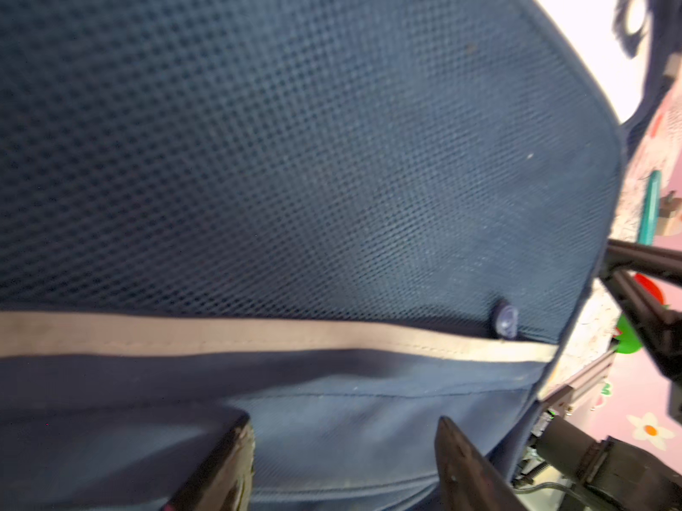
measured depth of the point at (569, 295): 13.6 centimetres
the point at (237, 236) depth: 6.5 centimetres
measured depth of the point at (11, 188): 4.8 centimetres
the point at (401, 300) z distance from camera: 9.2 centimetres
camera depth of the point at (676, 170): 48.3 centimetres
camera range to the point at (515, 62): 7.3 centimetres
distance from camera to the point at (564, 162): 9.7 centimetres
